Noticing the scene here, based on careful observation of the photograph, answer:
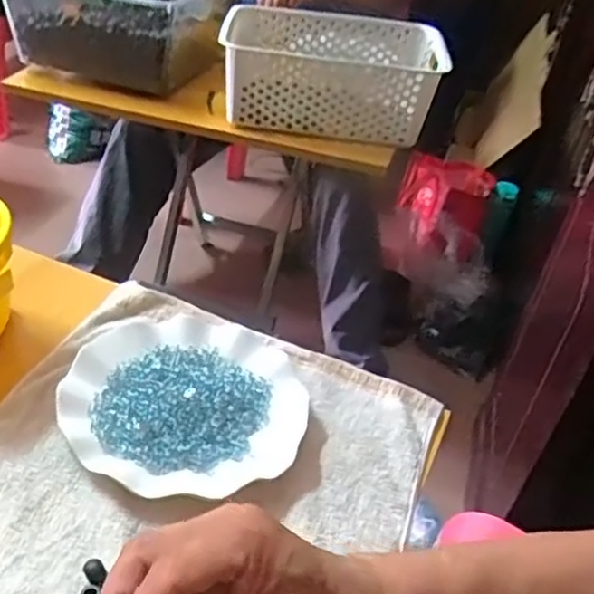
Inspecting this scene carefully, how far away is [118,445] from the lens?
1.521 feet

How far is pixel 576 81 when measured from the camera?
143.9 cm

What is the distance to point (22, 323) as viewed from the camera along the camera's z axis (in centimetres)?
59.5

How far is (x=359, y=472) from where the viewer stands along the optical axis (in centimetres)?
50.0

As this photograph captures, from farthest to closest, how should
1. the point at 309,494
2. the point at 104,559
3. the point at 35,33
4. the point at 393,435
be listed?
the point at 35,33 → the point at 393,435 → the point at 309,494 → the point at 104,559

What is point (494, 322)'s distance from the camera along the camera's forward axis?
4.656 feet

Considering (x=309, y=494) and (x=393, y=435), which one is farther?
(x=393, y=435)

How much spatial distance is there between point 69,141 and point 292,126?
1178 mm

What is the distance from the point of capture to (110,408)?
0.49 m

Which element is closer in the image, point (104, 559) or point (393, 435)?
point (104, 559)

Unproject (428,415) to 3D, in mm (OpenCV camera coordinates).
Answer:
(105, 99, 561)

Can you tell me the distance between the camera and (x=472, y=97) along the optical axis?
175.8cm

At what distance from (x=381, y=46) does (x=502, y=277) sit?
60.5 cm

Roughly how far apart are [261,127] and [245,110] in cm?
3.2

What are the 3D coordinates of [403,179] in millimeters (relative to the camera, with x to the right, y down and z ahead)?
(235, -257, 1625)

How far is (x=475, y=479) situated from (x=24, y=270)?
0.72m

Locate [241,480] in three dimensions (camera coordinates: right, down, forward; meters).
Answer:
(-0.040, 0.130, 0.468)

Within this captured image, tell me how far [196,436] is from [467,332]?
1.06m

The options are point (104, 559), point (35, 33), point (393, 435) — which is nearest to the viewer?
point (104, 559)

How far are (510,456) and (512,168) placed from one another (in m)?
0.89

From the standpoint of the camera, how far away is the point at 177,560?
11.79 inches

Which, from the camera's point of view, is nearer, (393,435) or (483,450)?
(393,435)

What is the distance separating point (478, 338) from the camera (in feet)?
4.71
